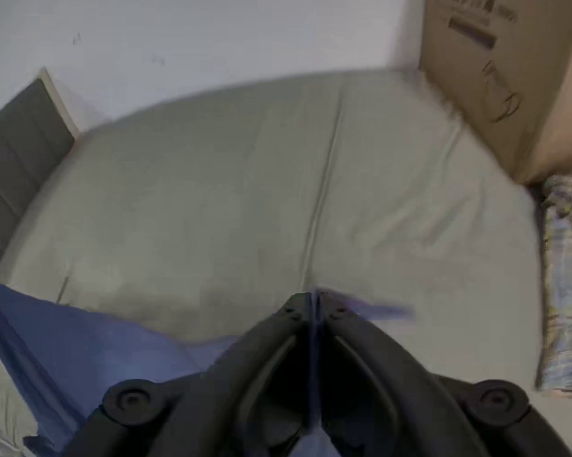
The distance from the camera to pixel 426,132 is 0.48 m.
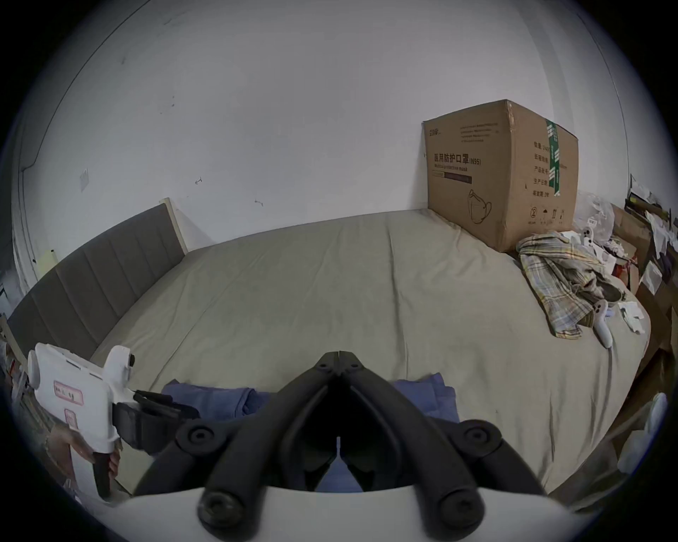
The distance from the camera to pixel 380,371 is 0.27 m.
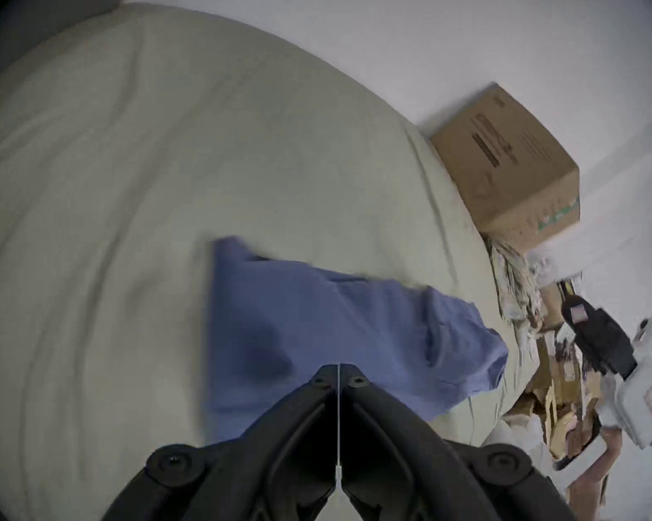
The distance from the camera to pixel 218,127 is 0.24 m.
